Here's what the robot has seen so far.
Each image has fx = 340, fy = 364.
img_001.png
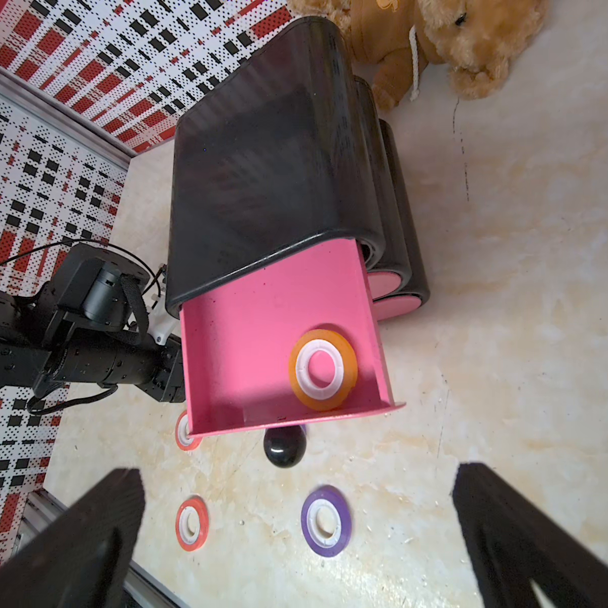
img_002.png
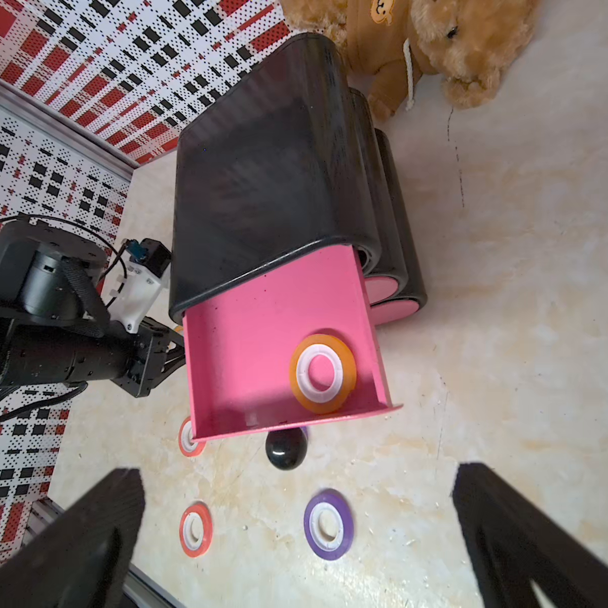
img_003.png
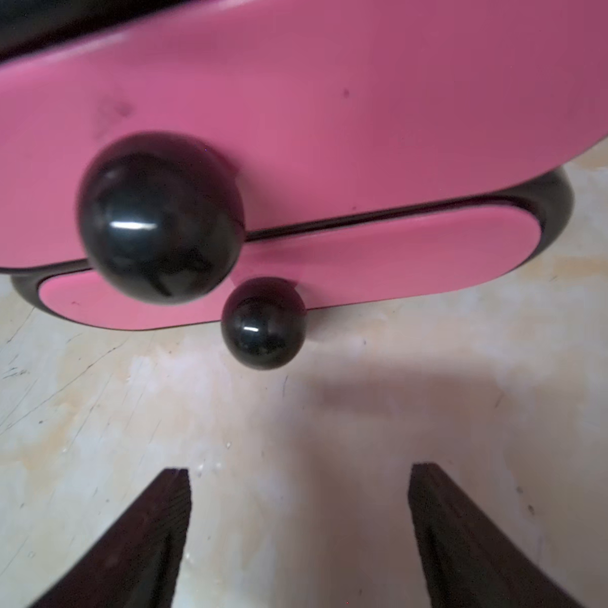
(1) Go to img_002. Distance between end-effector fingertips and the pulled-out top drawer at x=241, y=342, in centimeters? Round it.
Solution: 22
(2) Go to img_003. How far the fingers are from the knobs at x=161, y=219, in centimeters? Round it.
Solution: 8
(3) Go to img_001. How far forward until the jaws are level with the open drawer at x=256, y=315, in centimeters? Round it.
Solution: 20
